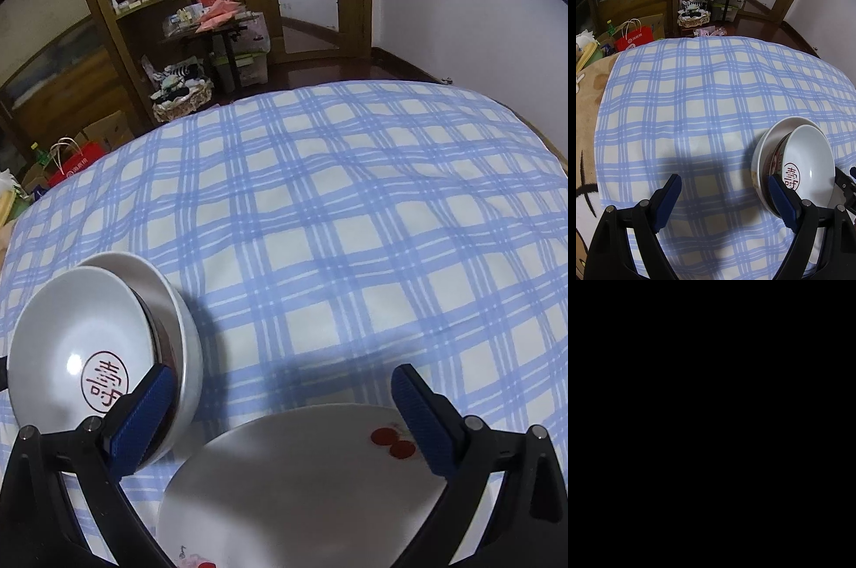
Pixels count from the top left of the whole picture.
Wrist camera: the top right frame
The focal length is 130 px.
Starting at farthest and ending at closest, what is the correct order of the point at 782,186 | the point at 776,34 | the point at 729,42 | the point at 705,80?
1. the point at 776,34
2. the point at 729,42
3. the point at 705,80
4. the point at 782,186

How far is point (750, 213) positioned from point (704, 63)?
0.271 meters

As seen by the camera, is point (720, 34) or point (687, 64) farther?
point (720, 34)

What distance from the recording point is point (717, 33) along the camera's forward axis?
0.752 metres

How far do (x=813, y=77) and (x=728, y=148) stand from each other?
31.6cm

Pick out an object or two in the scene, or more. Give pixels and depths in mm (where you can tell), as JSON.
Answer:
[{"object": "blue checked cloth", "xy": [705, 103], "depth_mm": 203}, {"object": "larger white bowl", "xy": [770, 138], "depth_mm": 147}, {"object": "red paper bag", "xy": [633, 39]}, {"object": "red character seal", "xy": [791, 176], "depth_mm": 154}]

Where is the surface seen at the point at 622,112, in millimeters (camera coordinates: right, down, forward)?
(-156, -45, 177)

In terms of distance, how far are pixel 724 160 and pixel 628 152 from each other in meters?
0.142

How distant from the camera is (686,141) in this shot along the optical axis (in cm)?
18.4

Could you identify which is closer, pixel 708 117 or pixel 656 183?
pixel 656 183

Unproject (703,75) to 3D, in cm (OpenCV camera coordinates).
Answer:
(-2.4, -11.8, 22.0)

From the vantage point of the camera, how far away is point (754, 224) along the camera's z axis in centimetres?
15.7

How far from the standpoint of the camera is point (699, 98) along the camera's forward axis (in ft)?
0.672

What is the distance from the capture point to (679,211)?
0.154 m

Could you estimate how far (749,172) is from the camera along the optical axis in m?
0.179

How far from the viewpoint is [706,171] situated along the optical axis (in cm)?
17.5

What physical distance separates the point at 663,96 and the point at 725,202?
0.190 metres

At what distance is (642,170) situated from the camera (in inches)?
6.36
